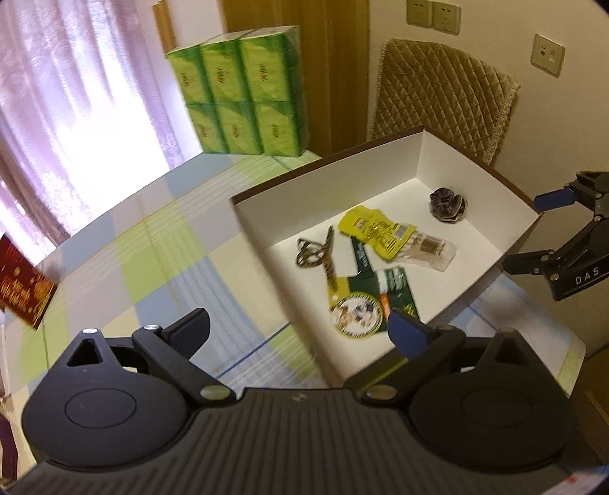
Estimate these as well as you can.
Guess how far the spot at pixel 501,87 is from the lens. Tell me briefly.
Answer:
Somewhere near 482 mm.
What's the distance to the spot at pixel 335,226 from the camera position? Tell me briefly.
Answer:
I'd say 444 mm.
Find the distance between the spot at pixel 161,346 and the camera. Tell me briefly.
Answer:
About 79 mm from the camera.
Using depth, how far is the spot at pixel 364,99 from the spot at pixel 501,87? Tell me briefly.
Answer:
Just about 523 mm.
Between the spot at pixel 364,99 and the spot at pixel 452,348, which is nearer the lens? Tell me briefly.
Answer:
Should be the spot at pixel 452,348.
What's the range from the camera to the spot at pixel 394,72? Tell me briefly.
Answer:
It's 708 mm away.
